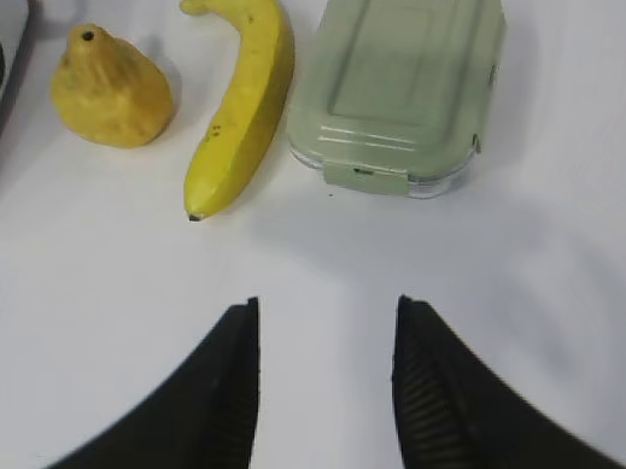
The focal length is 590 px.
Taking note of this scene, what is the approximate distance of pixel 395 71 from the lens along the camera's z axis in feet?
1.06

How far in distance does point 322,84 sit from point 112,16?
0.23 m

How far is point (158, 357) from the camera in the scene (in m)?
0.34

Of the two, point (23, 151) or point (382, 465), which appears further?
point (23, 151)

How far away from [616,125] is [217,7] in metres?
0.28

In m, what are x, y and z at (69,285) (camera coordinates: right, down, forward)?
(-0.148, 0.031, 0.369)

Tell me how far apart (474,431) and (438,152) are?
233mm

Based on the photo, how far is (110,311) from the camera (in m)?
0.36

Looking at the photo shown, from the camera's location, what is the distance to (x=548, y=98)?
0.36m

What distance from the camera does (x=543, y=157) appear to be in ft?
1.13

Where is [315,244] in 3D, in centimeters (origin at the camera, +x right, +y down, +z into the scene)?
(0.1, 0.6, 34.8)

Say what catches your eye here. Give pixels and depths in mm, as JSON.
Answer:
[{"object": "pear", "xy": [111, 93], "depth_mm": 357}]

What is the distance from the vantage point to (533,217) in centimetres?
32.9

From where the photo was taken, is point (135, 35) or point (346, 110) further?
point (135, 35)

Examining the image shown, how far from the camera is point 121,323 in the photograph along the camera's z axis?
0.35 metres

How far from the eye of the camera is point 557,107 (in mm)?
358

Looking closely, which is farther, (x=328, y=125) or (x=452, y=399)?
(x=328, y=125)

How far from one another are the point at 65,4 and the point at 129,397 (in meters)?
0.33
